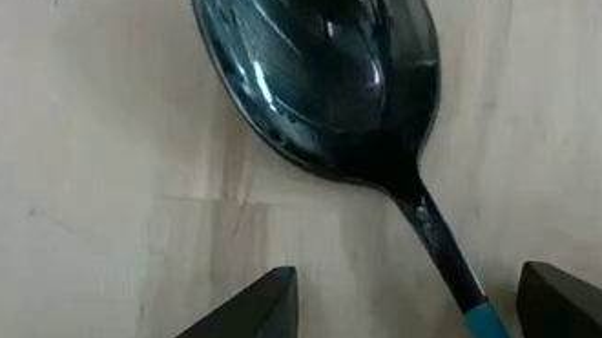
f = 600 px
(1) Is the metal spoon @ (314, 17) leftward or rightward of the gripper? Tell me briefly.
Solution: It's left for the metal spoon @ (314, 17).
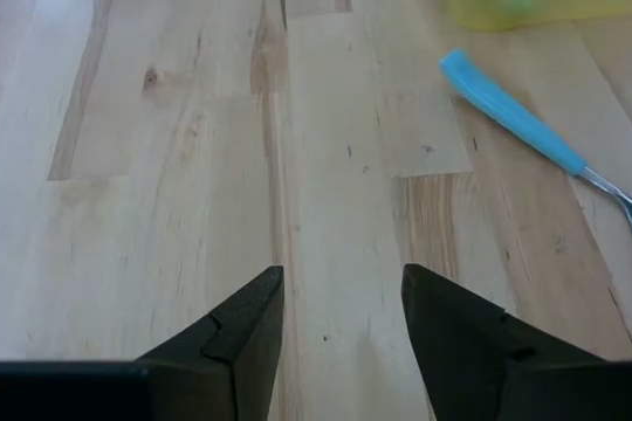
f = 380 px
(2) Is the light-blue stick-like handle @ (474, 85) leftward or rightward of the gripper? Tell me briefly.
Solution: It's right for the light-blue stick-like handle @ (474, 85).
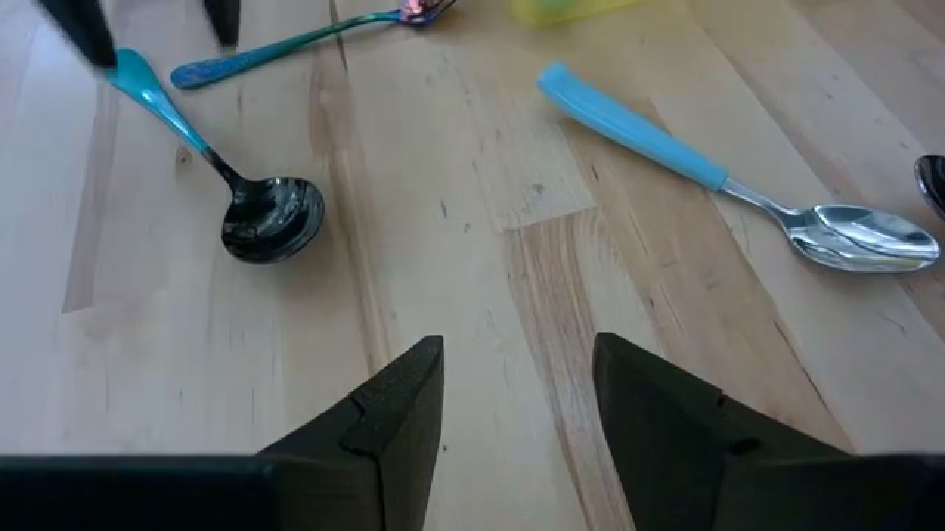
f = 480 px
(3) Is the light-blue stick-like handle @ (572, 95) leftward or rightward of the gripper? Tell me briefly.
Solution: It's right for the light-blue stick-like handle @ (572, 95).
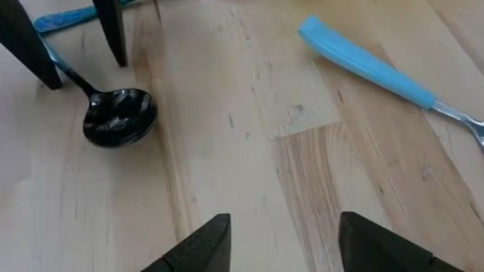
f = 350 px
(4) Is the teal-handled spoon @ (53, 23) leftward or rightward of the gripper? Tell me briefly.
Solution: It's left for the teal-handled spoon @ (53, 23).
